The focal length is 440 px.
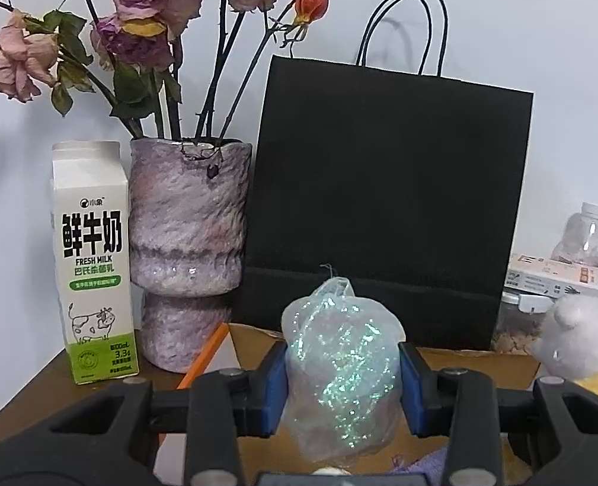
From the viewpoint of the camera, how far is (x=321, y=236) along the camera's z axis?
41.3cm

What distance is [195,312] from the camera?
439 millimetres

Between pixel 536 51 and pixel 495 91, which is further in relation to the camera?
pixel 536 51

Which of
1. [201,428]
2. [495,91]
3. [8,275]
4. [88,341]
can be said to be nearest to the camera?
[201,428]

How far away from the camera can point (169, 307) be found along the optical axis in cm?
43.5

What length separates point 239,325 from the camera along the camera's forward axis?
42.1 cm

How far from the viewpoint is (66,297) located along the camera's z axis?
37.5 centimetres

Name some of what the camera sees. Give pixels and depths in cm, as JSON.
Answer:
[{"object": "crumpled iridescent plastic bag", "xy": [341, 377], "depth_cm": 12.7}, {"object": "black paper bag", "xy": [389, 204], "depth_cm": 40.1}, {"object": "milk carton", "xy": [93, 263], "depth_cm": 38.3}, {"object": "open cardboard box", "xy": [251, 347], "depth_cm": 42.3}]

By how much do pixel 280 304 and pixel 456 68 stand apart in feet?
1.108

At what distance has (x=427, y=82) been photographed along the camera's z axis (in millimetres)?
376

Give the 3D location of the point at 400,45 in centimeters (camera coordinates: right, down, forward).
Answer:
(11.5, -23.1, 47.1)

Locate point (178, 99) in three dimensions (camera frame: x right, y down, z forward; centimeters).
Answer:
(-10.6, -12.3, 35.8)

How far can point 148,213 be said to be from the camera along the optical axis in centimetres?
40.3

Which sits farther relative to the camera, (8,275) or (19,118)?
(8,275)

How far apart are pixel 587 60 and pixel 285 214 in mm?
438

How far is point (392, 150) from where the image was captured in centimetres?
39.2

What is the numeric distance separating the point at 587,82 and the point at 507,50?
121 mm

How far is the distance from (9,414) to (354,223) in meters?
0.380
